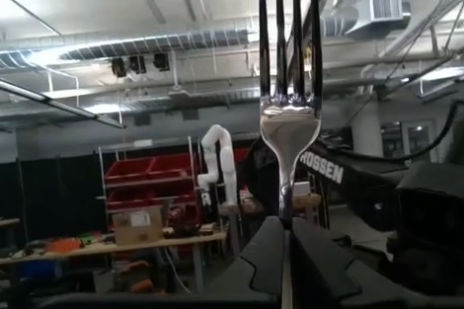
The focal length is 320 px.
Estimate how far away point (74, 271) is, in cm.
281.0
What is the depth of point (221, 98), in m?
5.045
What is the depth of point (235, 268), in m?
0.070
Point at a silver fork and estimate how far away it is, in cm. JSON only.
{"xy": [289, 110], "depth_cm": 10.8}
